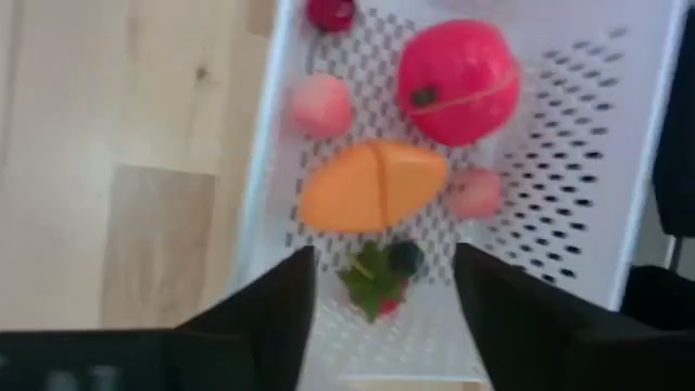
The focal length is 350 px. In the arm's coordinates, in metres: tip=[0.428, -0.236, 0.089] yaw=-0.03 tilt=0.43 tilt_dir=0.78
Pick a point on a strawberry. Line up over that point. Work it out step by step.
Strawberry: at (374, 279)
Spot straight below the gripper: (338, 236)
Error right in the image ≈ 0.024 m
Error up in the image ≈ -0.027 m
Image right, in the arm's axes = (cos(yaw), sin(yaw)) = (cos(-0.03), sin(-0.03)) = (1.000, -0.030)
Image up, in the arm's axes = (-sin(yaw), cos(yaw)) = (0.030, 1.000)
Move = error right × image right + error up × image up = 0.024 × (1.000, -0.030) + (-0.027) × (0.030, 1.000) = (0.023, -0.028) m
New position = tip + move = (0.428, -0.236) + (0.023, -0.028) = (0.451, -0.264) m
Length of the move = √(0.023² + (-0.028)²) = 0.036 m
Lined up before moving (within 0.02 m)? 0.036 ≥ 0.02, so no
